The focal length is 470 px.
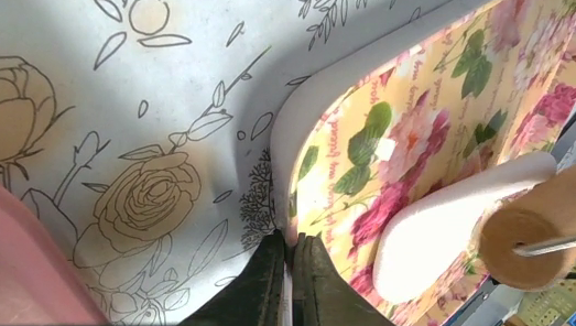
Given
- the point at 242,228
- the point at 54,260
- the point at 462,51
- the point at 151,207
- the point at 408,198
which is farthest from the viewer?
the point at 408,198

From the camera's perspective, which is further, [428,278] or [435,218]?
[428,278]

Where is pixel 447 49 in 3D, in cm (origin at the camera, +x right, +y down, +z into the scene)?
(5.5, -3.9, 16.2)

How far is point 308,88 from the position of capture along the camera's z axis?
0.123 m

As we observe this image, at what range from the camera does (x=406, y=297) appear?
0.852 ft

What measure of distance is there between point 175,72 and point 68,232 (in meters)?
0.041

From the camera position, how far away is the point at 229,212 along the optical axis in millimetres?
134

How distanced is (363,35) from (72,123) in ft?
0.262

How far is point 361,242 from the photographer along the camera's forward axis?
7.71 inches

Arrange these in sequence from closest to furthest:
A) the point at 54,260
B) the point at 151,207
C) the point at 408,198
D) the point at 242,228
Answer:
the point at 54,260 < the point at 151,207 < the point at 242,228 < the point at 408,198

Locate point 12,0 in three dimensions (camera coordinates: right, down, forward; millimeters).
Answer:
(-40, -24, 71)

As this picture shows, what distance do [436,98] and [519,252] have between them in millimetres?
62

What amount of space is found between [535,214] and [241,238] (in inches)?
3.93

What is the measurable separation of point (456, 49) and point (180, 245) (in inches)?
4.52

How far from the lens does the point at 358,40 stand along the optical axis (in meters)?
0.132

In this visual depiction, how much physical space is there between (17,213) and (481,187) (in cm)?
19.7

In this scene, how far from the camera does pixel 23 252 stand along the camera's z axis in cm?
8.4

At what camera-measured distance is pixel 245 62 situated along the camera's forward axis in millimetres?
108

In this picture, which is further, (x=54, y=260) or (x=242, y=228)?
(x=242, y=228)

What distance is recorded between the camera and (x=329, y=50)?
0.413 ft

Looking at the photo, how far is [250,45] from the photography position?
0.107 meters

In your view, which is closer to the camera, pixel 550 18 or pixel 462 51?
pixel 462 51

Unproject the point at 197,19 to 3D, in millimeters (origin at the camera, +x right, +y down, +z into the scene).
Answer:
(-18, -28, 94)
